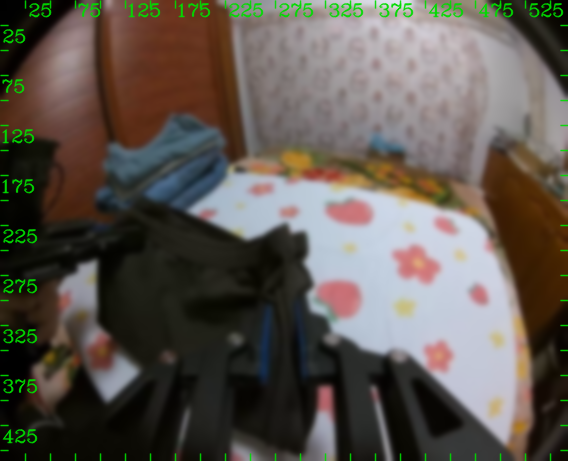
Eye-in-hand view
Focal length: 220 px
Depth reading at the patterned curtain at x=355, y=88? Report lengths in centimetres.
About 138.9 centimetres from the camera.
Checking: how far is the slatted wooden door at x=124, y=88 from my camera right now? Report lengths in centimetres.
Roughly 49.5 centimetres.
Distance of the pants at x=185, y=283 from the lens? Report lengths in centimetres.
I'd say 14.9 centimetres.
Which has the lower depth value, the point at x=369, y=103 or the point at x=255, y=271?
The point at x=255, y=271.
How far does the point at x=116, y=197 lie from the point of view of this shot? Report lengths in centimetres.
28.1 centimetres, roughly.
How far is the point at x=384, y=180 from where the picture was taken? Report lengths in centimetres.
Close to 102.5 centimetres.
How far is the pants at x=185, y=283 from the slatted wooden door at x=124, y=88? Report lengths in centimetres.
Looks like 84.7 centimetres.
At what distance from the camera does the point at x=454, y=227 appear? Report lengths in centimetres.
27.1 centimetres or so.
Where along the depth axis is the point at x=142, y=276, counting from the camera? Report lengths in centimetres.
14.6 centimetres from the camera.
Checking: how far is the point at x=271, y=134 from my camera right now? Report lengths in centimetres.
Estimated at 195.5 centimetres.
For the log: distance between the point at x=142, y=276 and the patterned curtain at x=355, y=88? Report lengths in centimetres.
About 188.2 centimetres, straight-line.
